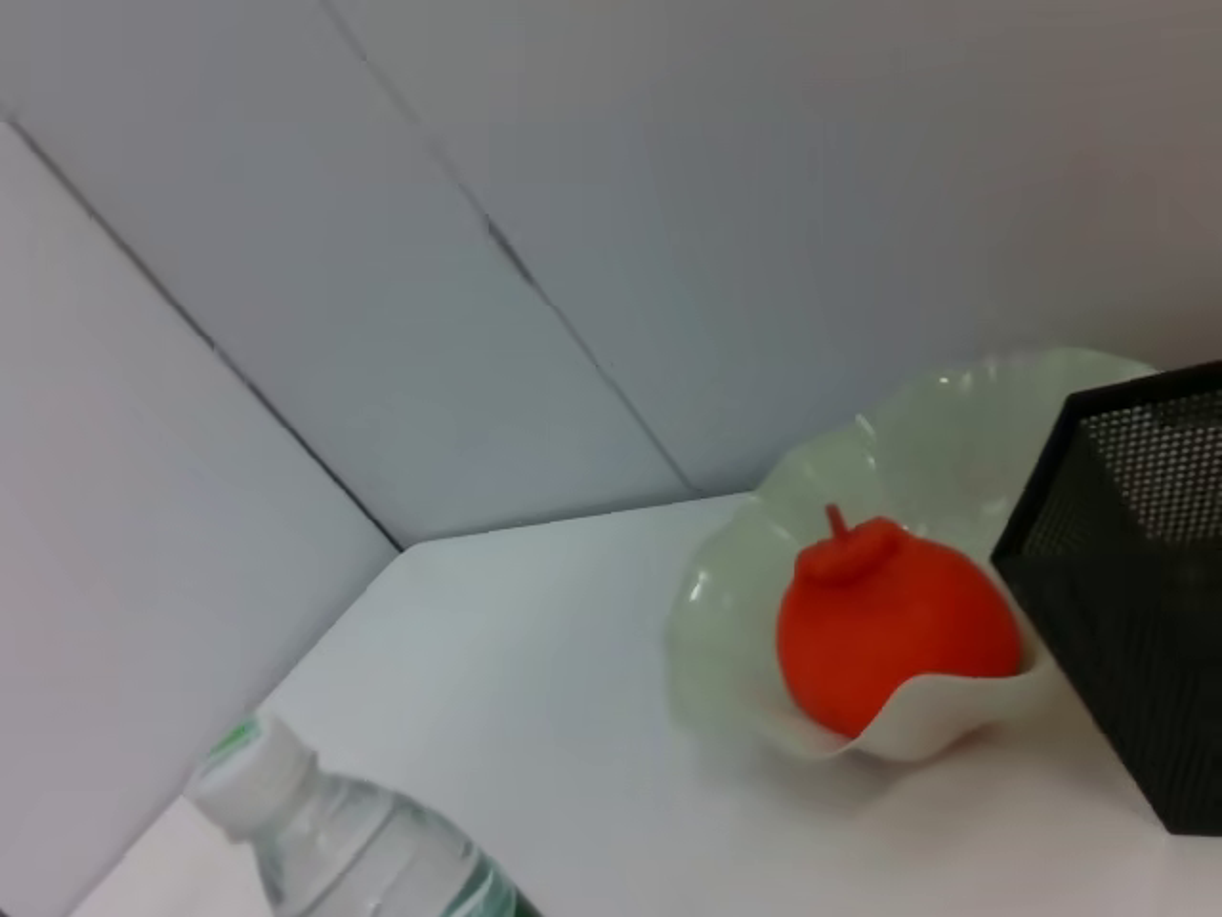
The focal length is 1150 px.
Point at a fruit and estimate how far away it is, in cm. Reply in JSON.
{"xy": [884, 606], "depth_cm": 41.5}
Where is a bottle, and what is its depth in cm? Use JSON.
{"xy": [346, 849], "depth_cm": 34.0}
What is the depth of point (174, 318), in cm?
92.3
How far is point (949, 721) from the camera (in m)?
0.389
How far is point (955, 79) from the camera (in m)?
0.473
